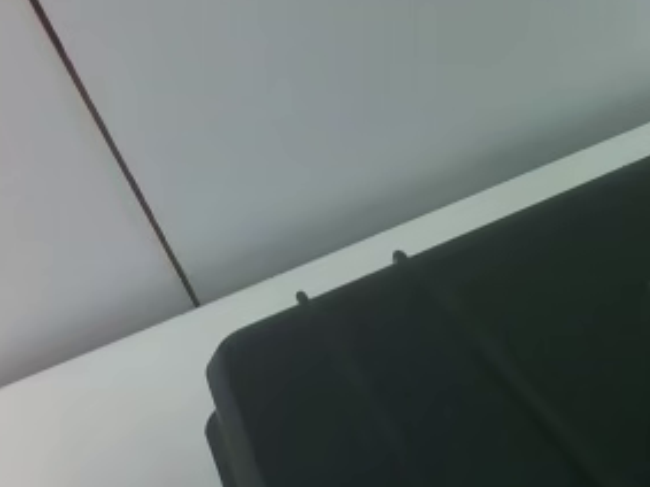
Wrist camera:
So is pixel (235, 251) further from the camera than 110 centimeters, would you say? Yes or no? No.
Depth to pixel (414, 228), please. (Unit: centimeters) Approx. 58.0 centimeters.
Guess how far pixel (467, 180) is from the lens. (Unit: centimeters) Approx. 59.8 centimeters.
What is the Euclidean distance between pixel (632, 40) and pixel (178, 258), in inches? Approx. 8.1 inches.
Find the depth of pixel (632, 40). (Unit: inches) Approx. 22.7 inches.
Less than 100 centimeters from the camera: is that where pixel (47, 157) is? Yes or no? Yes.
